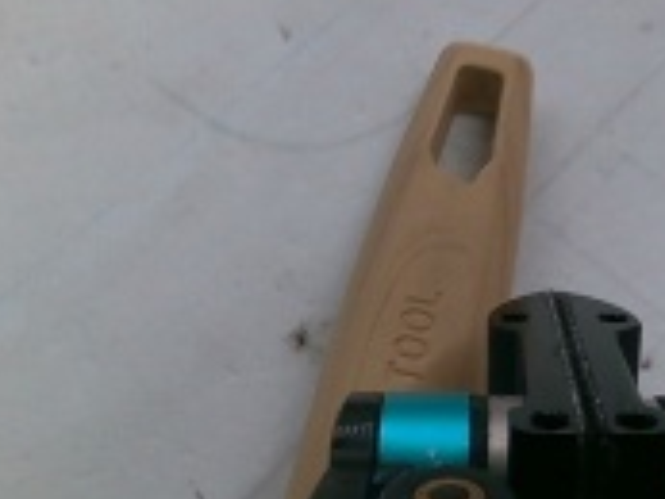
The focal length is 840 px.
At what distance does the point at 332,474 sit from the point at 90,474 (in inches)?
2.20

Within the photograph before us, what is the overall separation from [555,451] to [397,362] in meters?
0.028

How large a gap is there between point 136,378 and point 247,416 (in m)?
0.018

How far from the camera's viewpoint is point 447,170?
134 mm

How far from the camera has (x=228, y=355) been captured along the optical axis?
128 mm

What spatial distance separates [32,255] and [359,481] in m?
0.082

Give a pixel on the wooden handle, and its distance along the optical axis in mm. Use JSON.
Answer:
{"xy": [420, 278], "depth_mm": 110}

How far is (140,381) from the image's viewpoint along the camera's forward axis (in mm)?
127

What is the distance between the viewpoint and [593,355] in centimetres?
8.3

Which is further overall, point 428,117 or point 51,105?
point 51,105

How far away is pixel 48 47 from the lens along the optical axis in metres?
0.158

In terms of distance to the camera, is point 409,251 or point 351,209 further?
point 351,209

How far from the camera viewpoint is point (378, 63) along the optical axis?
0.150 meters

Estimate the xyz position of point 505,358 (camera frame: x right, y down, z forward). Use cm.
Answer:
(2.0, 1.3, 9.4)

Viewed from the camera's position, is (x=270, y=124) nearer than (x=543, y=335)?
No

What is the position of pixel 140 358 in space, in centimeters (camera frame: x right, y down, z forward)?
(-2.8, 1.7, 12.9)

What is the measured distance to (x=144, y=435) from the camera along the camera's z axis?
0.405 feet

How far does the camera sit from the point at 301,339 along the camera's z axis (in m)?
0.128
